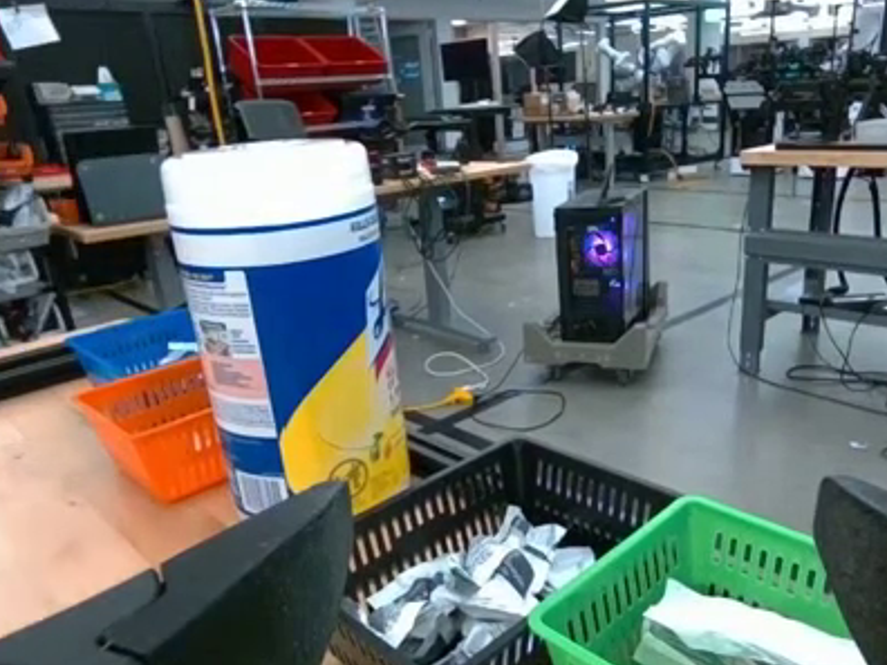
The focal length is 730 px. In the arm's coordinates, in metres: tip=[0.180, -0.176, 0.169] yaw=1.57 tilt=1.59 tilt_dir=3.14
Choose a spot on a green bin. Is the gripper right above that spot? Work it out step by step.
Green bin: pixel (735, 556)
Going straight down, the gripper lands: below the picture
Offset right in the picture: about 0.079 m
Offset up in the picture: about 0.174 m
Picture right, in the arm's axes = (cos(yaw), sin(yaw)) = (cos(1.57), sin(1.57)) = (0.001, 1.000)
Picture up, in the arm's axes = (-sin(yaw), cos(yaw)) = (-1.000, 0.001)
Move = offset right * picture right + offset up * picture up = 0.079 * (0.001, 1.000) + 0.174 * (-1.000, 0.001) = (-0.174, 0.079) m
Goal = tip + move = (0.180, -0.176) + (-0.174, 0.079) = (0.006, -0.097) m
Length of the move = sqrt((-0.174)^2 + 0.079^2) = 0.191 m
Lined up (within 0.02 m)? 0.191 >= 0.02, so no
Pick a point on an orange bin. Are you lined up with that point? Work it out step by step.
Orange bin: pixel (178, 469)
Going straight down, the gripper lands: below the picture
Offset right in the picture: about -0.226 m
Offset up in the picture: about 0.307 m
Picture right, in the arm's axes = (cos(yaw), sin(yaw)) = (cos(1.57), sin(1.57)) = (0.001, 1.000)
Picture up, in the arm's axes = (-sin(yaw), cos(yaw)) = (-1.000, 0.001)
Move = offset right * picture right + offset up * picture up = -0.226 * (0.001, 1.000) + 0.307 * (-1.000, 0.001) = (-0.307, -0.226) m
Goal = tip + move = (0.180, -0.176) + (-0.307, -0.226) = (-0.127, -0.402) m
Length of the move = sqrt((-0.307)^2 + (-0.226)^2) = 0.381 m
Lined up (within 0.02 m)? 0.381 >= 0.02, so no
